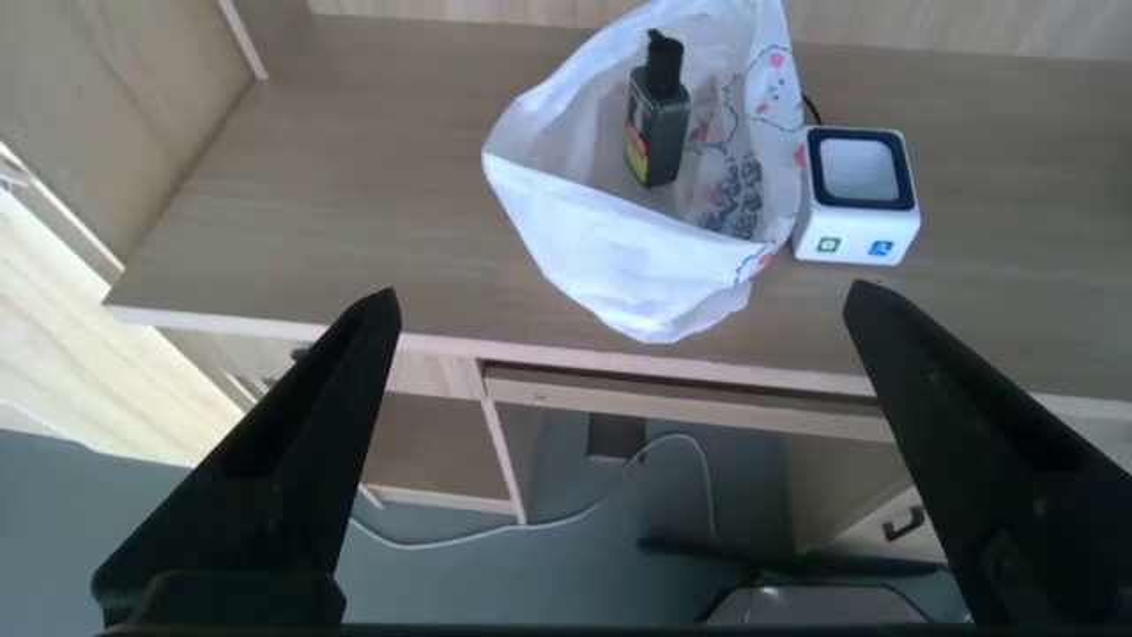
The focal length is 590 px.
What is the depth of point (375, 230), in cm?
55.2
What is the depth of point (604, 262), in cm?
43.8
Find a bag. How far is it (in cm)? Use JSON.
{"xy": [655, 253], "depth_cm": 43.0}
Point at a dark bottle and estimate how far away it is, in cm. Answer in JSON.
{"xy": [658, 94], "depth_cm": 50.5}
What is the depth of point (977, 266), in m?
0.529
